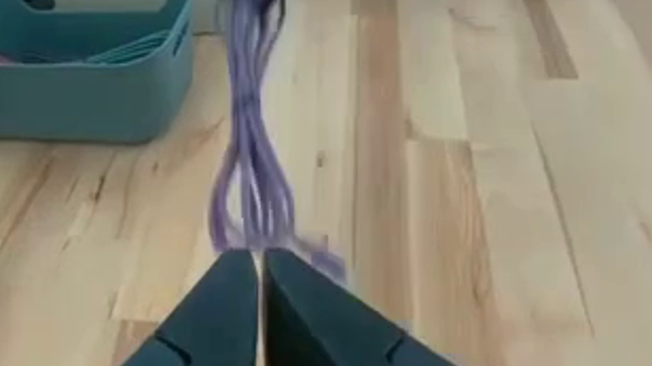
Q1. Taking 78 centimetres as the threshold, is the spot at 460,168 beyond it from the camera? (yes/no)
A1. No

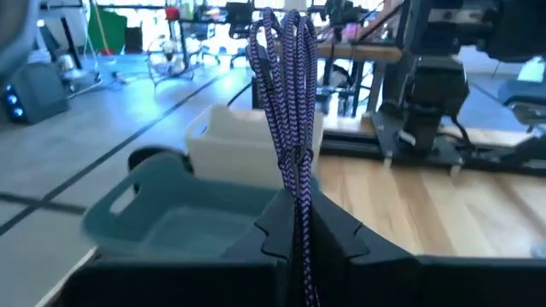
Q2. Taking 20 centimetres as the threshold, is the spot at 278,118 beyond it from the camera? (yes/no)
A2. No

